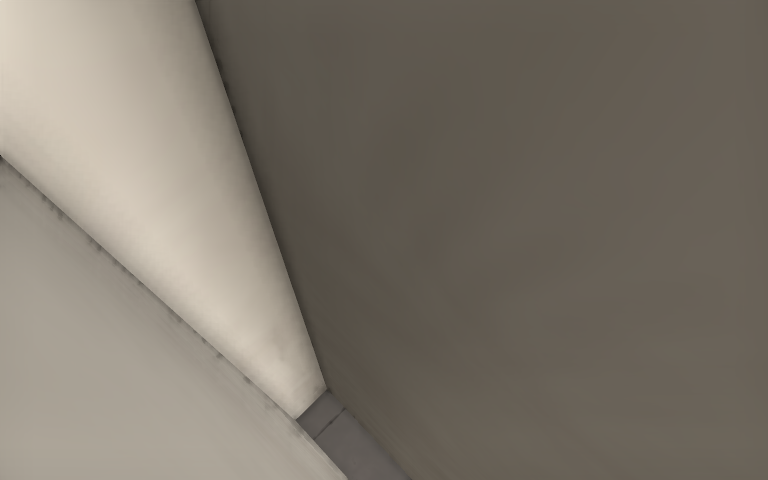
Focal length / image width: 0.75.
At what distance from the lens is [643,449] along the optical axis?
0.346 metres

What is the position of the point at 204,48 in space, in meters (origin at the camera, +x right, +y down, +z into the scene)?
(-0.135, -0.144, 0.435)

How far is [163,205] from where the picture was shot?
0.539m

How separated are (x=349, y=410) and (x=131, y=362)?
1.951 meters

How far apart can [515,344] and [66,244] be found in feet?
0.901

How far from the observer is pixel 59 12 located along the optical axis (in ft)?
1.080

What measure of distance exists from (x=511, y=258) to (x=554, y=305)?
34 millimetres

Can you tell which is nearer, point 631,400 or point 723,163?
point 723,163

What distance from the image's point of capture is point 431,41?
22.8cm

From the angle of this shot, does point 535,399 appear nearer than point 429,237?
No

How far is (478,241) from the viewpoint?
32.0 centimetres

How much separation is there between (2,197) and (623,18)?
0.237 meters

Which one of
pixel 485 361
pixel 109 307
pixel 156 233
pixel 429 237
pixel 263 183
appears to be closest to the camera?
pixel 109 307

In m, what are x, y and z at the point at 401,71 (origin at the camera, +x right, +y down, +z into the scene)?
(0.008, -0.076, 0.260)

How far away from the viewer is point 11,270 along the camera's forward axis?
0.488 feet

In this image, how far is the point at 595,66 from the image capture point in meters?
0.176

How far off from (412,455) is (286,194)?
1064 millimetres

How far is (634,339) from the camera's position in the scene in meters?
0.267

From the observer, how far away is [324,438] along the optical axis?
211.4 centimetres

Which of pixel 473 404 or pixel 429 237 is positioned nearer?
pixel 429 237

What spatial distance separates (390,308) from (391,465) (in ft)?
5.533

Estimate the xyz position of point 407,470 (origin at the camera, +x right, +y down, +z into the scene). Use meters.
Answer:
(0.079, 0.773, 1.937)

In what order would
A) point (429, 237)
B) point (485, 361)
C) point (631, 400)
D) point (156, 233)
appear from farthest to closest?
point (156, 233)
point (485, 361)
point (429, 237)
point (631, 400)
